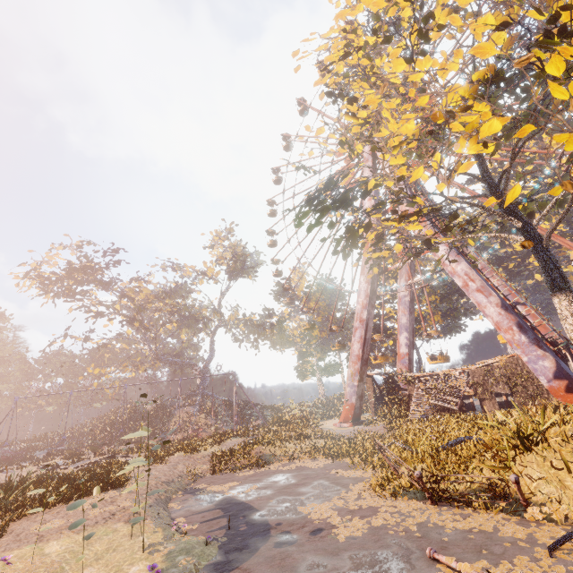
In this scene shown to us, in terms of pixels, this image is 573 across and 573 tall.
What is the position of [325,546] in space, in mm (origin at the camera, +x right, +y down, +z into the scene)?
(813, 5429, 5980)

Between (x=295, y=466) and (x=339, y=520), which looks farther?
(x=295, y=466)

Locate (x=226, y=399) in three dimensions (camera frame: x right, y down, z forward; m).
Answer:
(-8.77, 16.68, 42.19)

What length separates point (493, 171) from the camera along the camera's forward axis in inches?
1863

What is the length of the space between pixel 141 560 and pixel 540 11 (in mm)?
14371

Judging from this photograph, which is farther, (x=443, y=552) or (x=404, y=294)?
(x=404, y=294)

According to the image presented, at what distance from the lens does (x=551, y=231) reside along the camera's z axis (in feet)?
28.7

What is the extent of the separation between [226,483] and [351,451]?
20.3 ft

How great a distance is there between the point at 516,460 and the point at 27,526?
1290 cm

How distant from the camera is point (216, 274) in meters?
50.8

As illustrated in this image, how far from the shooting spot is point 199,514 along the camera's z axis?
870 centimetres

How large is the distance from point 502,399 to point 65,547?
26.3m

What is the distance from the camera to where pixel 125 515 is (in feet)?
26.3

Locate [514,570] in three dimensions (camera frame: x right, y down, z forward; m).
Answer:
(3.63, 4.53, 4.56)

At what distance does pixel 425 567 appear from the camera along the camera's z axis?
4.92 m

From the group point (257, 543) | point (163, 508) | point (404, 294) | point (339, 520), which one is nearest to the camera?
point (257, 543)

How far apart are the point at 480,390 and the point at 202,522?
1913 cm

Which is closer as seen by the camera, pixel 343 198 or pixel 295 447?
pixel 343 198

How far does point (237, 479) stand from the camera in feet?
40.6

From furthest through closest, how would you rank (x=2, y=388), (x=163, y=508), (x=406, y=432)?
(x=2, y=388) > (x=406, y=432) > (x=163, y=508)

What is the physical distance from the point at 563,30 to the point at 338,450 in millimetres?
16382

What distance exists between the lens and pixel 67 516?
27.3 ft

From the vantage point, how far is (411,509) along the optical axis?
725 centimetres
